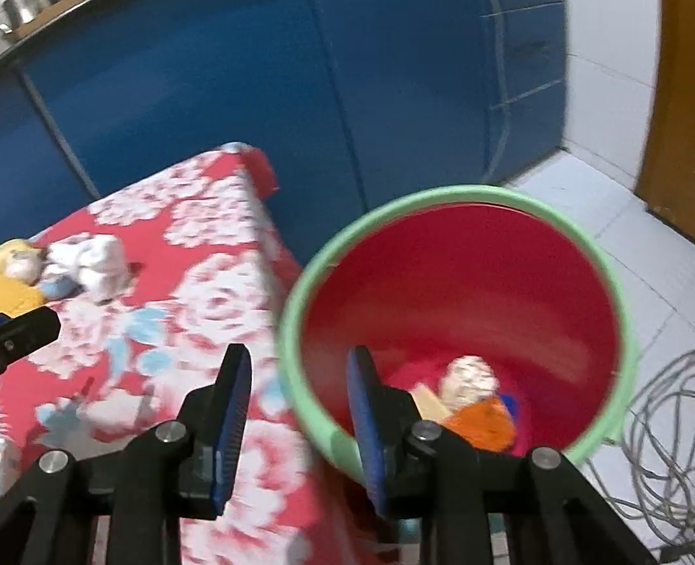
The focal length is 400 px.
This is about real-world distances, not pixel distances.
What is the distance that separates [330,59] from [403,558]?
2.421ft

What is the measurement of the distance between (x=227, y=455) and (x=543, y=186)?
1.206 metres

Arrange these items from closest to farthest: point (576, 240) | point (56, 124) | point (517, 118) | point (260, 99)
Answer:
point (576, 240) → point (56, 124) → point (260, 99) → point (517, 118)

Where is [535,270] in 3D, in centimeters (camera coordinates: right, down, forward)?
(16.6, -0.8, 32.3)

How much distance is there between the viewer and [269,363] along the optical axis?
234 mm

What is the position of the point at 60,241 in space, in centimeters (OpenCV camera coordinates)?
(-34.7, -4.5, 39.2)

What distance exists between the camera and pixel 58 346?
275 mm

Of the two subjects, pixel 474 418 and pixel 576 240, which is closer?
pixel 576 240

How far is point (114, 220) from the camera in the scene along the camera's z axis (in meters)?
0.390

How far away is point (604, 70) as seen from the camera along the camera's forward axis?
83.1cm

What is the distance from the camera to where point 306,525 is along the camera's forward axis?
0.167m

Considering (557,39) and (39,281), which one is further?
(557,39)

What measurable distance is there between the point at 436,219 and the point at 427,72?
0.545 m

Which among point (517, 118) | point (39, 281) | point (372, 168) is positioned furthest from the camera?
point (517, 118)

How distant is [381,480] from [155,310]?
26.1 cm

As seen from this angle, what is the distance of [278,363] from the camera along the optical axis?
23.4 cm

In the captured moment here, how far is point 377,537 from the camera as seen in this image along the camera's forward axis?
37.7 cm

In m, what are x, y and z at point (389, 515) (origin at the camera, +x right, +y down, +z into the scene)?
(0.010, 0.047, 0.071)

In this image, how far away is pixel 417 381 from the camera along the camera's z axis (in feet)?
1.554

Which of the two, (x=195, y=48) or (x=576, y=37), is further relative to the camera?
(x=576, y=37)

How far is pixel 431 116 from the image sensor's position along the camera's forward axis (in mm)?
799

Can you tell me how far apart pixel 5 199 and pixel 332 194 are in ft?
2.065

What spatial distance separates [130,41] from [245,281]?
17.65 inches
